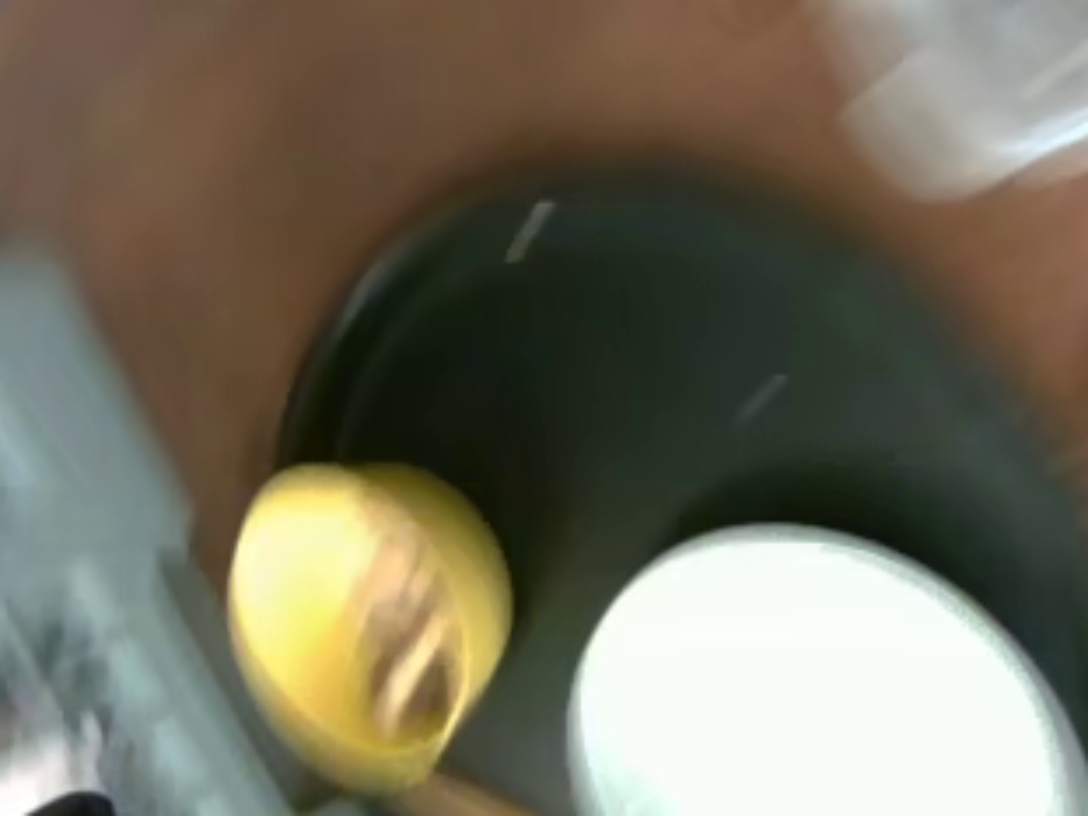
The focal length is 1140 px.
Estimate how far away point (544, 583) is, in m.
0.450
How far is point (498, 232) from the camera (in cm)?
41.6
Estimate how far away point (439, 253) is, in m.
0.433
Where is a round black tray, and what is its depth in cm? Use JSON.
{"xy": [627, 351], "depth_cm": 40.2}
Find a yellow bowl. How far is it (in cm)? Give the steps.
Pixel: (323, 509)
Edge pixels: (294, 743), (429, 474)
Size in pixels = sqrt((429 - 294)^2 + (743 - 474)^2) = 301 px
True size: about 13.1 cm
Depth = focal length * true size / size in pixels = 1140 * 13.1 / 301 = 49.6 cm
